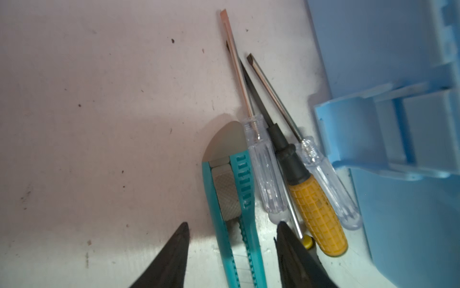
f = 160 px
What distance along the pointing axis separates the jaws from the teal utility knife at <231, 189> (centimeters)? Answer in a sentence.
Depth-wise, along the approach, the teal utility knife at <231, 189> lies in front of the fingers by 2.1 centimeters.
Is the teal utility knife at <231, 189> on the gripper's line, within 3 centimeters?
Yes
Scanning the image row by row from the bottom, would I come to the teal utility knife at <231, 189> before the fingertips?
No.
